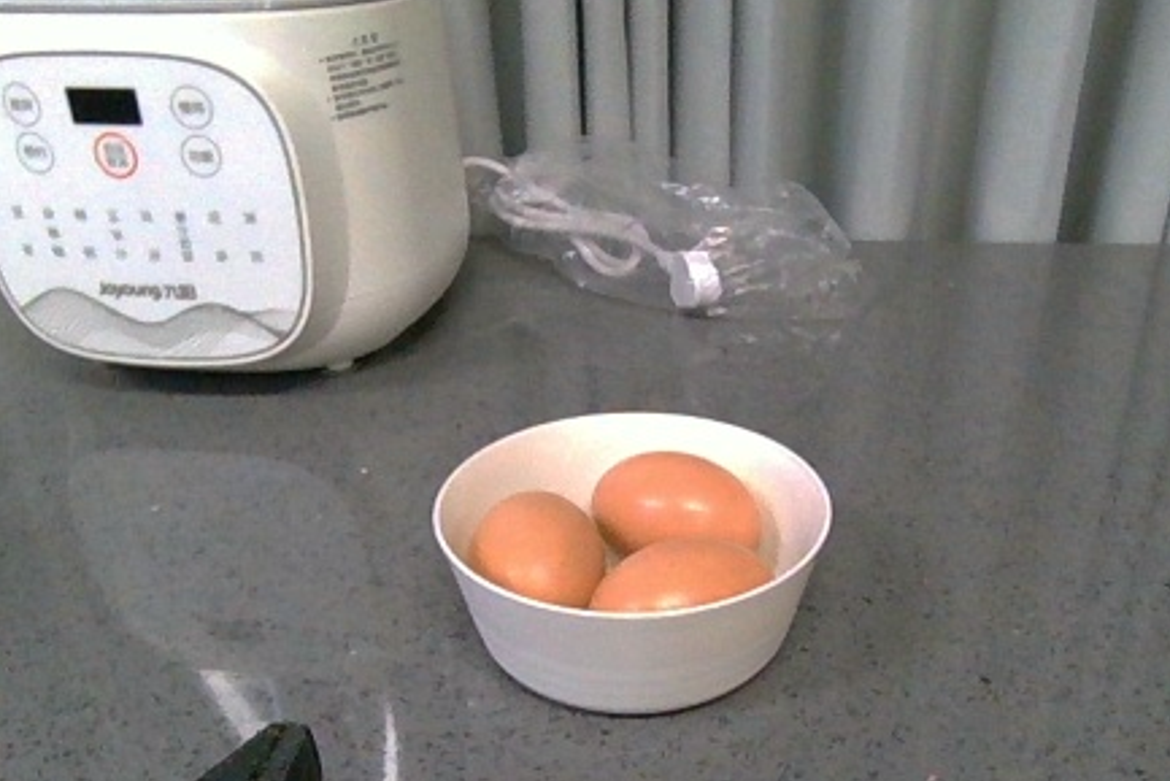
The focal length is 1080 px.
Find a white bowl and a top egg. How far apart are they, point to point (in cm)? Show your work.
White bowl: at (630, 663), depth ≈ 29.2 cm
Top egg: at (660, 493), depth ≈ 34.8 cm
Offset in the image plane ≈ 4.8 cm
Depth offset = 34.8 − 29.2 = 5.6 cm
Total distance = √(offset in the image plane² + depth offset²) = √(4.8² + 5.6²) = 7.4 cm
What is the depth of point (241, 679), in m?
0.33
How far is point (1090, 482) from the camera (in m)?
0.44
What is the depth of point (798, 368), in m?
0.54
